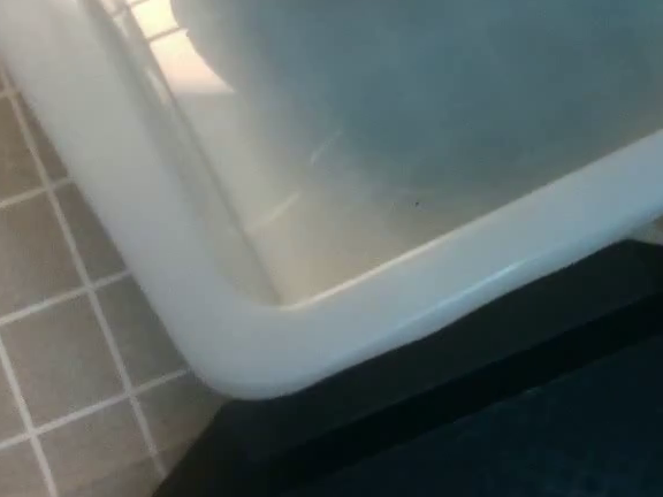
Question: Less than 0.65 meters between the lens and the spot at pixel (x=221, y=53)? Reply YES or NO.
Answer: YES

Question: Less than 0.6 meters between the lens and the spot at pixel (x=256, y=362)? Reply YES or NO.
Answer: YES

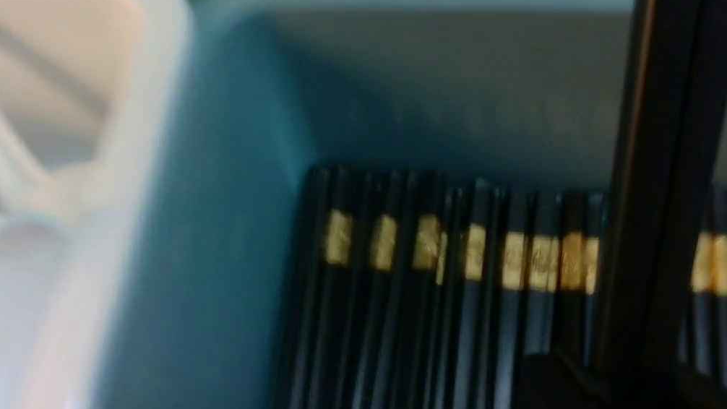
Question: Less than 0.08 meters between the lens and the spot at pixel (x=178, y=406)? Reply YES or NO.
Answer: NO

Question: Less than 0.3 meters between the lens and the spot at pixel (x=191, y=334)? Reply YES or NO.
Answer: YES

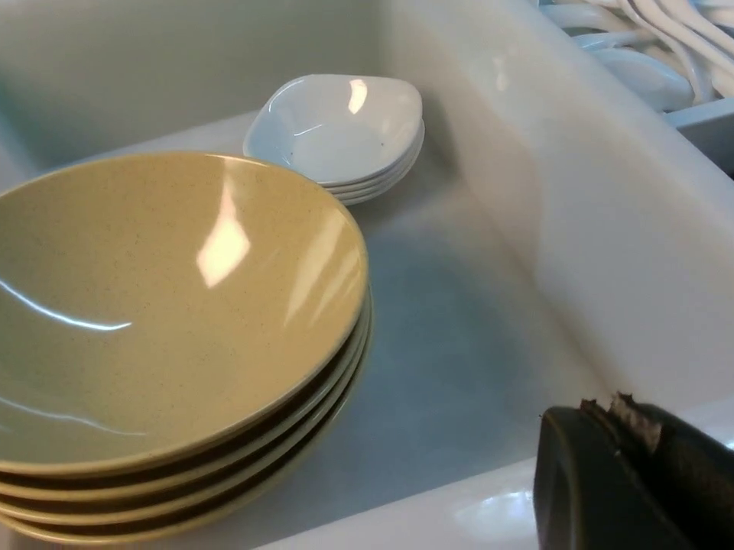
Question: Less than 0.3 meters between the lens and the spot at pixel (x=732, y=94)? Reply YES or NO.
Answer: NO

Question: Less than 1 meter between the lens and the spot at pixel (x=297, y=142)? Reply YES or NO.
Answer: YES

